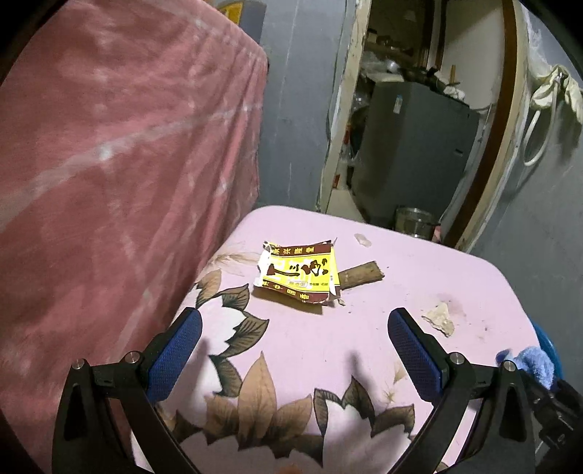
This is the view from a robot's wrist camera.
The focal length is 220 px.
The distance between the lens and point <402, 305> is 19.2 cm.
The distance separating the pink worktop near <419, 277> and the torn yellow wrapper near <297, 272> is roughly 15.1 cm.
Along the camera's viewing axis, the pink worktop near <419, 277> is 22.9 cm out.
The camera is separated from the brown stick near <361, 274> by 20.5 cm.
